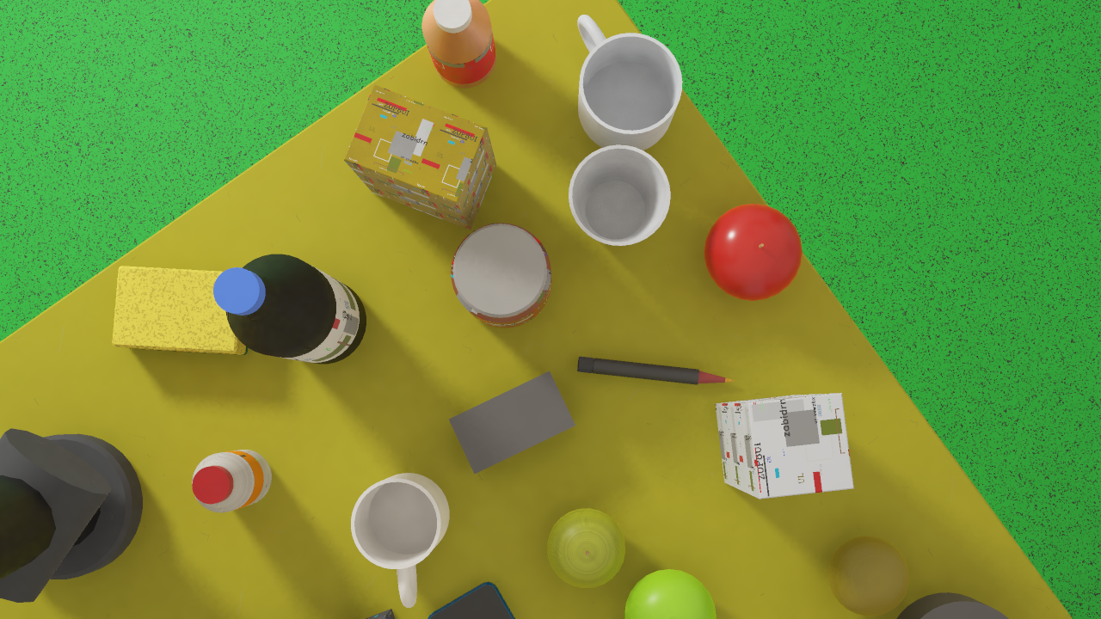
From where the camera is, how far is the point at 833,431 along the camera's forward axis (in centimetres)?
90.3

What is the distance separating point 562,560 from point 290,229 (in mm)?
380

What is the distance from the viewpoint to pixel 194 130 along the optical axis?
1919mm

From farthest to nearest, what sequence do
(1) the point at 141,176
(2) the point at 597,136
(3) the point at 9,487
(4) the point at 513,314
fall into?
(1) the point at 141,176 > (2) the point at 597,136 > (4) the point at 513,314 > (3) the point at 9,487

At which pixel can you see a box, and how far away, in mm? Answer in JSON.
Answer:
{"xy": [785, 444], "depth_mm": 902}

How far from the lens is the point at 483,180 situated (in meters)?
1.067

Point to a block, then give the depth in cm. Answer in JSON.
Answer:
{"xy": [512, 422], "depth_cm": 105.3}

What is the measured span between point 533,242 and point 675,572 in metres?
0.302

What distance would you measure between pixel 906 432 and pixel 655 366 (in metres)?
0.230

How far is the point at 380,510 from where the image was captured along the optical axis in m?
1.087

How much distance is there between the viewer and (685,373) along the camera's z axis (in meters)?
1.085

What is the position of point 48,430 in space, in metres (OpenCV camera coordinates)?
(-0.444, 0.107, 1.099)

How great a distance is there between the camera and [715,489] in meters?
1.091

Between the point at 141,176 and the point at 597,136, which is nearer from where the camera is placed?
the point at 597,136

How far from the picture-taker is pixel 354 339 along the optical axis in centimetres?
106.7

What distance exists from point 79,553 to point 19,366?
0.179 metres

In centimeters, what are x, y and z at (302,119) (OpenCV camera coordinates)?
(-38.4, -29.3, 191.9)

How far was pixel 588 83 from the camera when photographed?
1115 millimetres

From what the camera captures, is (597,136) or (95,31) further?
(95,31)
